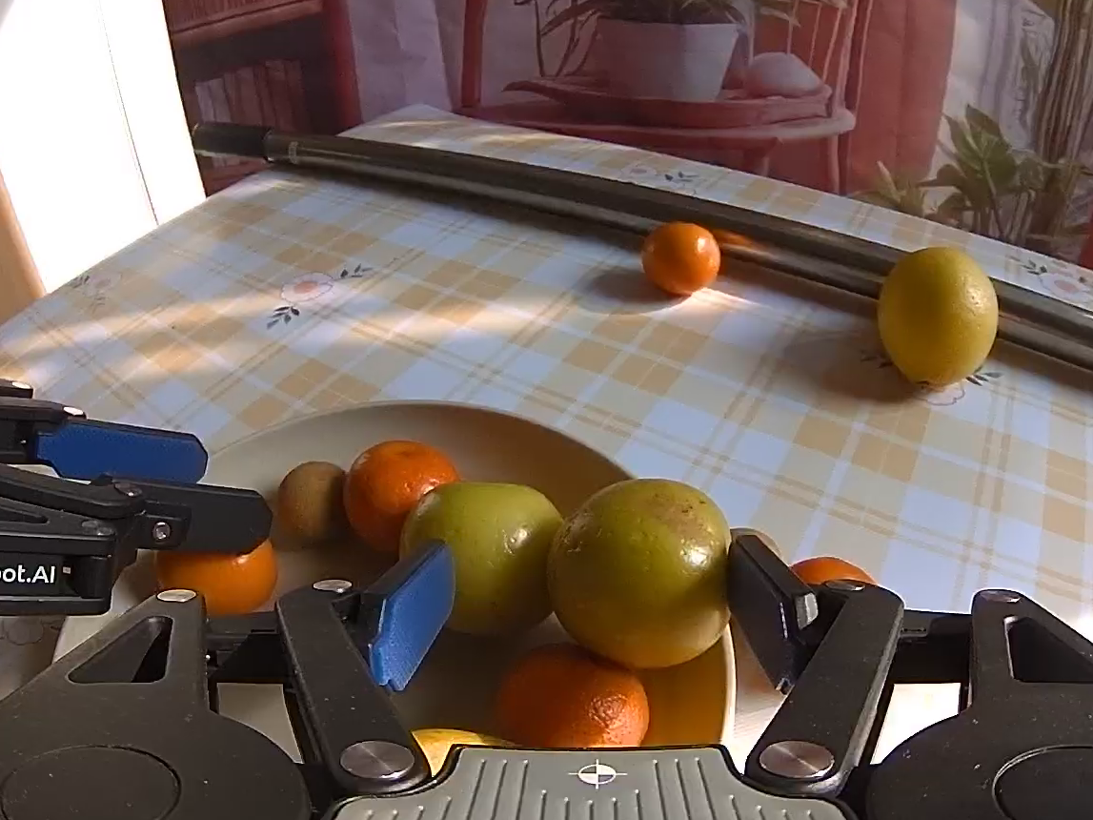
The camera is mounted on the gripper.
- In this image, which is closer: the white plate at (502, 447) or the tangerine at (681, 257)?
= white plate
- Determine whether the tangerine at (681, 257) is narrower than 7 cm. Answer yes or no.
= Yes
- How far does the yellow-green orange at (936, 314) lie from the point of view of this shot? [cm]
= 26.5
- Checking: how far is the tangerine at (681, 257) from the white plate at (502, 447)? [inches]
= 5.7
